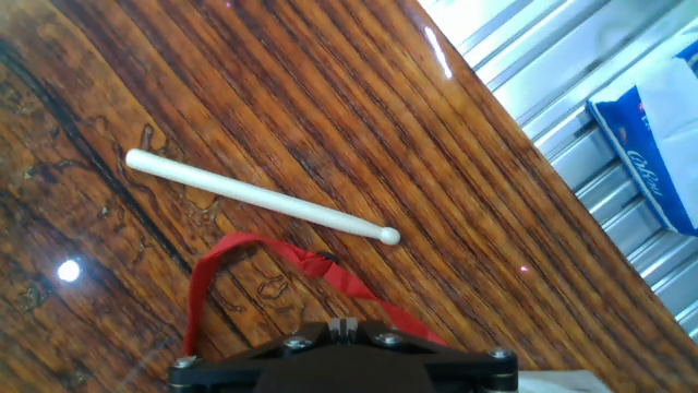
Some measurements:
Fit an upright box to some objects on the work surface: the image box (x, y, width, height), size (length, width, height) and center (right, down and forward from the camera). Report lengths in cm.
1. red fabric strap: [184, 233, 261, 123], [21.2, 10.0, 2.2], [-2.5, 7.9, 40.9] cm

